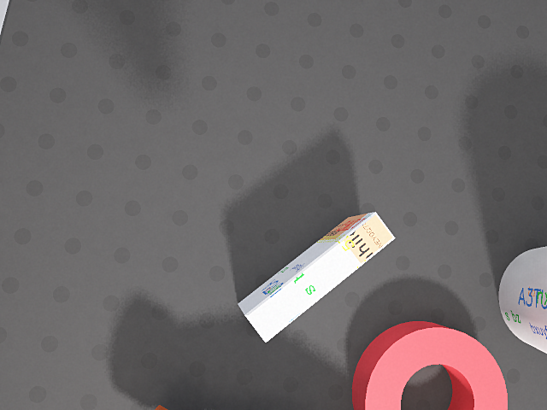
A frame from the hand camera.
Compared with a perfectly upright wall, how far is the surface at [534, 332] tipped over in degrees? 7 deg.
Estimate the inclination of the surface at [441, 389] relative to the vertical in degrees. 90 deg.
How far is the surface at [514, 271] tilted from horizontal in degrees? 83 deg.
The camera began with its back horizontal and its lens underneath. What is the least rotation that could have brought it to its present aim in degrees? 9 deg.
